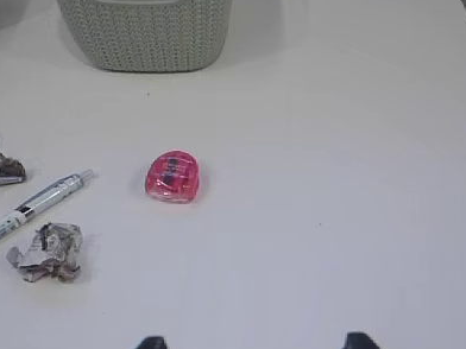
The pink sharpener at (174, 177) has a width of 3.9 centimetres.
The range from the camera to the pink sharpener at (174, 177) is 43.0 centimetres.
